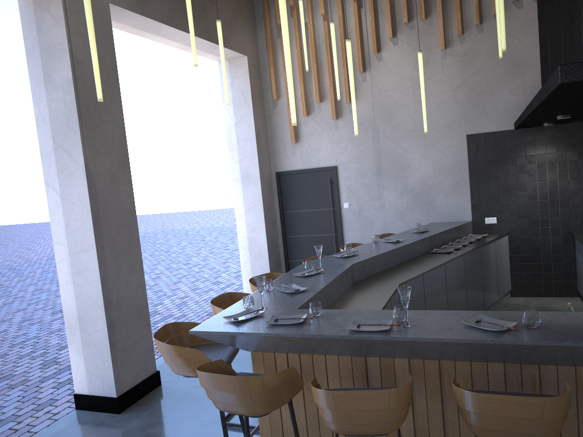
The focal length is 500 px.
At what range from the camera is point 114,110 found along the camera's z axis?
4812 millimetres

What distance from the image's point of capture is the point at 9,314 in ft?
30.4

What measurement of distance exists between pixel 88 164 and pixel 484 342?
11.6 ft

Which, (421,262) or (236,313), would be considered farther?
(421,262)

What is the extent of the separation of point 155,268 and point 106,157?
8.45 meters

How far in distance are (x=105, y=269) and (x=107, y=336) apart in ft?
1.97

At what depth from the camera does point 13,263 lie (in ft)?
54.4

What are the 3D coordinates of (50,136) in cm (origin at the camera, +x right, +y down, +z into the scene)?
(-216, -74, 453)

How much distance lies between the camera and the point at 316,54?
299 inches

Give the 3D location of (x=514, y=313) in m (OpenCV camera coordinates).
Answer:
(1.29, 0.55, 2.92)

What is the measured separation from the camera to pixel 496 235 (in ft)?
22.2

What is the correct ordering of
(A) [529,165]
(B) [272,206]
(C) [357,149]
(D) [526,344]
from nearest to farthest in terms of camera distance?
(D) [526,344] → (A) [529,165] → (C) [357,149] → (B) [272,206]

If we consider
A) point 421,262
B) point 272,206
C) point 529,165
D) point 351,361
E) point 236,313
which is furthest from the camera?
point 272,206

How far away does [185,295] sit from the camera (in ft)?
31.0

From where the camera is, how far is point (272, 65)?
7784 millimetres

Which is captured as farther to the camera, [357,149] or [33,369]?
[357,149]

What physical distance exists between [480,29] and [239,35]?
132 inches

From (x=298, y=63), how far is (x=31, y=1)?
4026 mm

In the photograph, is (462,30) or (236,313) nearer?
(236,313)

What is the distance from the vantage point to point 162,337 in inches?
139

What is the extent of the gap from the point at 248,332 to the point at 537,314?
1.61 meters

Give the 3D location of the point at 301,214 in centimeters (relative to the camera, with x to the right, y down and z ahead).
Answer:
(16, -7, 802)

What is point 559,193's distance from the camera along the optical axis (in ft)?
21.8
